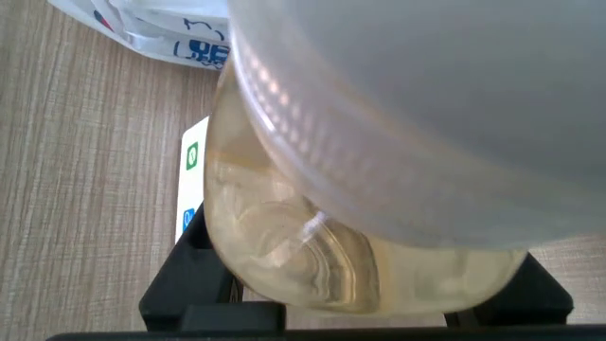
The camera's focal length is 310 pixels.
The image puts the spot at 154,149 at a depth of 222 mm.
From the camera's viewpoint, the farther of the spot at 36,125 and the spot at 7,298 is the spot at 36,125.
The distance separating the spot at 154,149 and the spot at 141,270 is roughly 83 mm.
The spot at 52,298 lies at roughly 167 mm from the camera.
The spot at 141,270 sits 197 mm from the camera.
